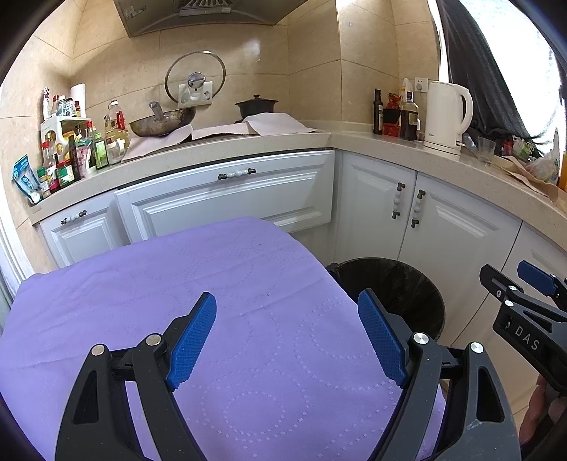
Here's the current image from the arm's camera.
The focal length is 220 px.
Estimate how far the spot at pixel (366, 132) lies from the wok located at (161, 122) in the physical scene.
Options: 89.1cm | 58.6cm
89.1cm

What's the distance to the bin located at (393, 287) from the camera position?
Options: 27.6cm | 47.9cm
47.9cm

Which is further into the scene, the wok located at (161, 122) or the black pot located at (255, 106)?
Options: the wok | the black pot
the black pot

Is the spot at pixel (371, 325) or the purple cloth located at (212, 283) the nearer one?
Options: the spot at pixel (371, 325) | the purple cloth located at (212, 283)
the spot at pixel (371, 325)

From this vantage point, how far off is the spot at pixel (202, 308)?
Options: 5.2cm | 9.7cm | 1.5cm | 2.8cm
9.7cm

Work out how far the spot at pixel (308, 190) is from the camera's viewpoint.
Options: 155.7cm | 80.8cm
80.8cm

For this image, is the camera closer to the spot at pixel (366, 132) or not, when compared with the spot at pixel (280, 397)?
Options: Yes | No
No

